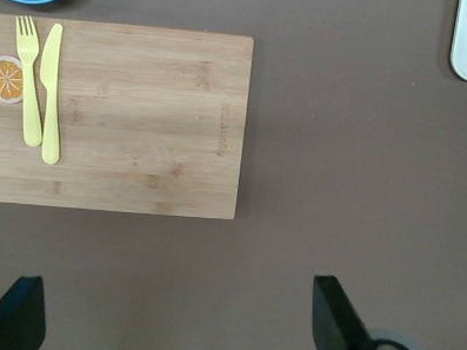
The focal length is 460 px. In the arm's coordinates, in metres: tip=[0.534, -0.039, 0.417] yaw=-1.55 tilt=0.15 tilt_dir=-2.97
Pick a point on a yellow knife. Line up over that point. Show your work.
Yellow knife: pixel (48, 61)
Spot straight below the gripper: (192, 86)
Error right in the picture ≈ -0.171 m
Error up in the picture ≈ 0.036 m
Picture right, in the arm's axes = (cos(yaw), sin(yaw)) = (cos(-1.55), sin(-1.55)) = (0.021, -1.000)
Picture up, in the arm's axes = (-sin(yaw), cos(yaw)) = (1.000, 0.021)
Move = error right * picture right + error up * picture up = -0.171 * (0.021, -1.000) + 0.036 * (1.000, 0.021) = (0.032, 0.172) m
Goal = tip + move = (0.534, -0.039) + (0.032, 0.172) = (0.566, 0.133) m
Distance to move = sqrt(0.032^2 + 0.172^2) = 0.175 m
Lined up before the move (within 0.02 m)? 0.175 >= 0.02, so no
